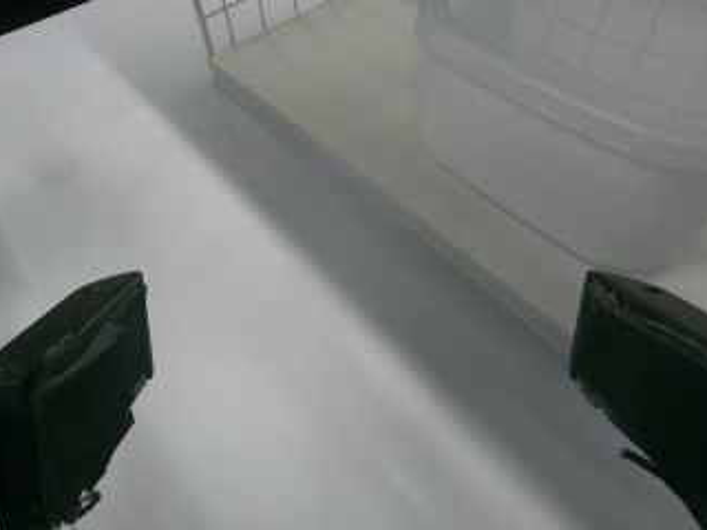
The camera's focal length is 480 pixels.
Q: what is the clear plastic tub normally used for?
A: storing things, like food
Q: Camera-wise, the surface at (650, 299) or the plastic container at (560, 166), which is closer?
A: the surface at (650, 299)
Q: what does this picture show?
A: a gripper's two dark, worn fingers are over a white surface, with a clear plastic tub sitting on a pale board next to a white wire grid.
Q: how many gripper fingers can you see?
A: two
